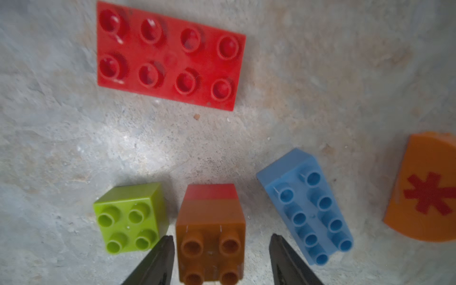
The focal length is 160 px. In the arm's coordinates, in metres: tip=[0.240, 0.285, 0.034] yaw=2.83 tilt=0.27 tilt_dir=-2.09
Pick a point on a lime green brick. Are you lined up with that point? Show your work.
Lime green brick: pixel (128, 216)
Where the gripper would land: (222, 242)
Error right in the image ~ -0.052 m
Error up in the image ~ 0.017 m
Image right, in the arm's axes = (cos(yaw), sin(yaw)) = (cos(2.83), sin(2.83)) = (-0.952, 0.307)
Image up, in the arm's axes = (-sin(yaw), cos(yaw)) = (-0.307, -0.952)
Move = error right * image right + error up * image up = -0.052 * (-0.952, 0.307) + 0.017 * (-0.307, -0.952) = (0.044, -0.032) m
Goal = tip + move = (0.240, 0.285) + (0.044, -0.032) = (0.284, 0.253) m
Distance to move = sqrt(0.044**2 + (-0.032)**2) = 0.054 m
Lined up (within 0.02 m)? 0.054 >= 0.02, so no
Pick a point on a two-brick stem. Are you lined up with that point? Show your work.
Two-brick stem: pixel (211, 222)
Where the gripper would land: (222, 242)
Error right in the image ~ -0.006 m
Error up in the image ~ 0.025 m
Image right, in the arm's axes = (cos(yaw), sin(yaw)) = (cos(2.83), sin(2.83)) = (-0.952, 0.307)
Image up, in the arm's axes = (-sin(yaw), cos(yaw)) = (-0.307, -0.952)
Move = error right * image right + error up * image up = -0.006 * (-0.952, 0.307) + 0.025 * (-0.307, -0.952) = (-0.002, -0.026) m
Goal = tip + move = (0.240, 0.285) + (-0.002, -0.026) = (0.238, 0.259) m
Distance to move = sqrt((-0.002)**2 + (-0.026)**2) = 0.026 m
Lined up (within 0.02 m)? 0.026 >= 0.02, so no
